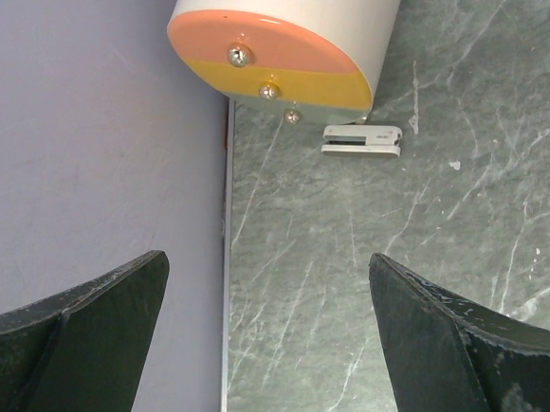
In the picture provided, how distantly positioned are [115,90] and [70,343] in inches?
15.87

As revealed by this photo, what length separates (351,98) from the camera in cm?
40.9

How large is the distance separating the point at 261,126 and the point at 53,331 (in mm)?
531

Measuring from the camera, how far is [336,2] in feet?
1.069

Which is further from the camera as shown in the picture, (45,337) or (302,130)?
(302,130)

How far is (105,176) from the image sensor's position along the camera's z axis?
0.410 m

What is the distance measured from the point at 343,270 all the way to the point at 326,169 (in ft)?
0.479

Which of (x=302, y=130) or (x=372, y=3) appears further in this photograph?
(x=302, y=130)

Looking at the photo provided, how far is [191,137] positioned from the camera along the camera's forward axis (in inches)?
21.93

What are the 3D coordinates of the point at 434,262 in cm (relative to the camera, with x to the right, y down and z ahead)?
(20.0, 7.1, 45.7)

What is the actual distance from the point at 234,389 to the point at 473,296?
0.353 m

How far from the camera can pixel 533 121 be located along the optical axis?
43.9cm

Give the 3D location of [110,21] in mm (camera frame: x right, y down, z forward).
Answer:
(-189, -213, 432)

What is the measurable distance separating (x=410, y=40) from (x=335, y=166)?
204 millimetres

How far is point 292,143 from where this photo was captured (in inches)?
22.22

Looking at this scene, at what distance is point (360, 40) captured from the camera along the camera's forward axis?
0.351 metres

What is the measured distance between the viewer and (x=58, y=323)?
0.282ft

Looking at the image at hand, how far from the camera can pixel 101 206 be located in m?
0.401

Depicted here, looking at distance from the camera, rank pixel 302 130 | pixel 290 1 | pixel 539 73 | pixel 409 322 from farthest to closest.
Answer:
pixel 302 130, pixel 539 73, pixel 290 1, pixel 409 322

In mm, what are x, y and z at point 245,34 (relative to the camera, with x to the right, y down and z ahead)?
(-27, -157, 344)

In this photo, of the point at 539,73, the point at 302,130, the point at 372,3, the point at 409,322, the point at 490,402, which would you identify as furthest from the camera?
the point at 302,130

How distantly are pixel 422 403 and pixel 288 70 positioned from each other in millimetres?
347

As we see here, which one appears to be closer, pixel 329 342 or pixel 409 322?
pixel 409 322
